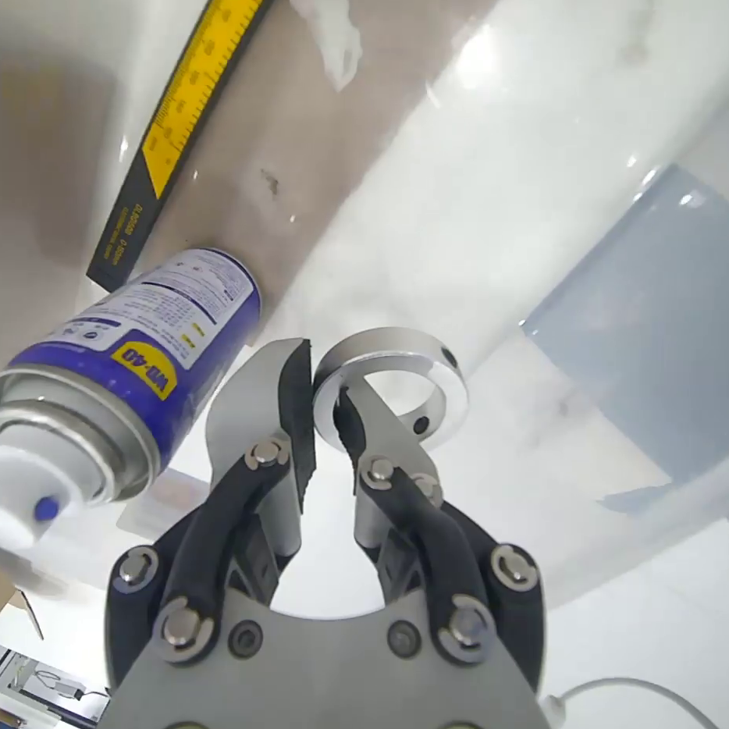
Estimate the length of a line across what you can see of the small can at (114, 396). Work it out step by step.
Actual size: about 4.5 cm
Edge pixels: (64, 322), (163, 469)
Size in the image = sqrt((163 - 64)^2 + (469 - 322)^2) = 177 px
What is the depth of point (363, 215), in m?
0.141
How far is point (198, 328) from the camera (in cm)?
11.4
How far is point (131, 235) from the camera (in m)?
0.147
